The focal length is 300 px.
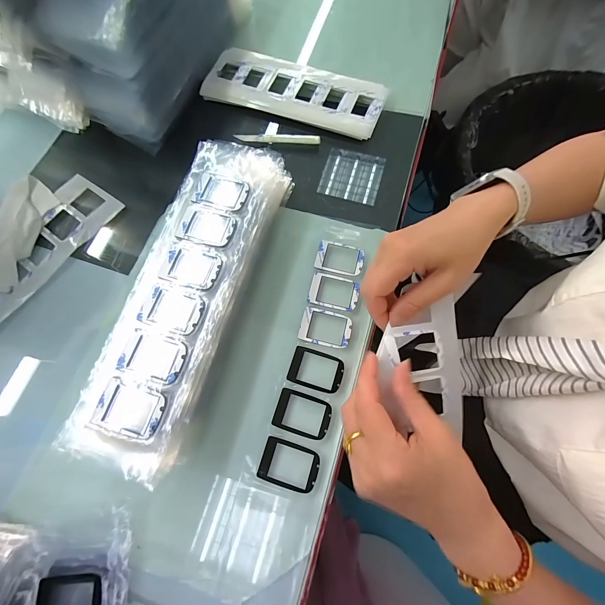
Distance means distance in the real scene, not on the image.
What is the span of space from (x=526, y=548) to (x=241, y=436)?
0.219m

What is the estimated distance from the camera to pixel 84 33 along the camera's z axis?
0.286 meters

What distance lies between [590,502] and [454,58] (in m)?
1.164

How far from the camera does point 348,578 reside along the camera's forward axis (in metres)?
0.447

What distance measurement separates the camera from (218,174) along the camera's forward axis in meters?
0.297

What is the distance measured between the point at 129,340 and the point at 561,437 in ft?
1.098

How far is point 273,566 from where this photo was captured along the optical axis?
0.811 ft

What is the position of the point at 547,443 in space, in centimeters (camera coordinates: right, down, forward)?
(18.0, 10.4, 22.0)

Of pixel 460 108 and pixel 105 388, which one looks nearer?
pixel 105 388

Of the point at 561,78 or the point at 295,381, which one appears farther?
the point at 561,78

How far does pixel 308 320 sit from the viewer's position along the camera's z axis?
307 mm

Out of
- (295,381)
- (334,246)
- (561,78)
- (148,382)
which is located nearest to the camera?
(148,382)

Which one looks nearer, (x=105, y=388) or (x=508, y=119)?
(x=105, y=388)

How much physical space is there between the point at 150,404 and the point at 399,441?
184mm

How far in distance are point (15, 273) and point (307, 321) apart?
0.332 m

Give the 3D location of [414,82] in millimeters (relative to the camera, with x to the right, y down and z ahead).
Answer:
(231, -453, 614)

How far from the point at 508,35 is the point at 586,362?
0.907m

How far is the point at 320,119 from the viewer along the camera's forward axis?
1.240 feet

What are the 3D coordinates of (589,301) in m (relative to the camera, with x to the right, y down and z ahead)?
(0.206, -0.001, 0.215)

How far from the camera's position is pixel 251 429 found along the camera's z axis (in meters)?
0.275

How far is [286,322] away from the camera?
0.995ft

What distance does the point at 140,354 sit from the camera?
0.802 feet

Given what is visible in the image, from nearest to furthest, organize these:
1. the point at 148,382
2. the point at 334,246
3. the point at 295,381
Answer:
1. the point at 148,382
2. the point at 295,381
3. the point at 334,246
